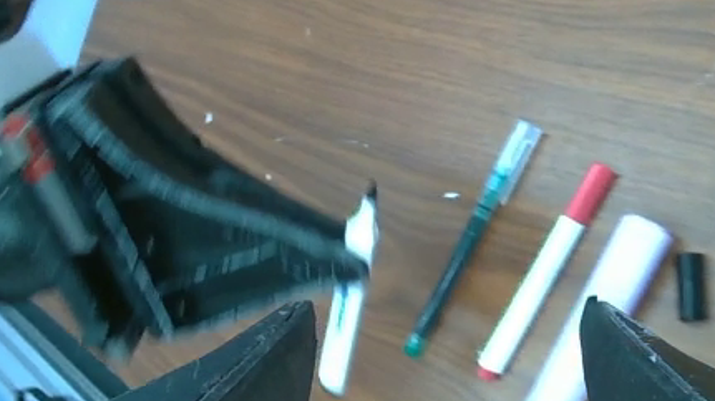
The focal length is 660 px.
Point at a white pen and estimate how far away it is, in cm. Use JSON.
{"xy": [495, 358], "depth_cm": 32.9}
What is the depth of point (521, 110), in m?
0.351
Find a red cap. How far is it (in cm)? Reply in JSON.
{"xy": [598, 181], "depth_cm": 31.3}
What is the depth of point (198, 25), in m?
0.519
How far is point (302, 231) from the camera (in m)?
0.255
